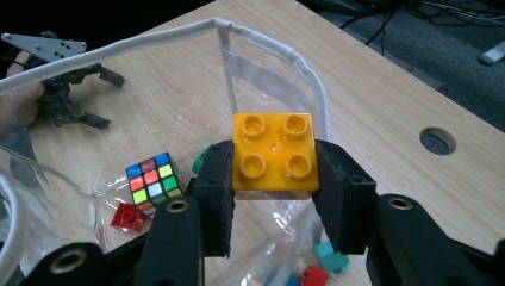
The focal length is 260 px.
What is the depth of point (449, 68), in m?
1.328
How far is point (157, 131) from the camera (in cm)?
42.3
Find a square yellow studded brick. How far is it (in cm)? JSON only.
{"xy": [274, 163], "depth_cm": 9.6}
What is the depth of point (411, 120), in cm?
40.2
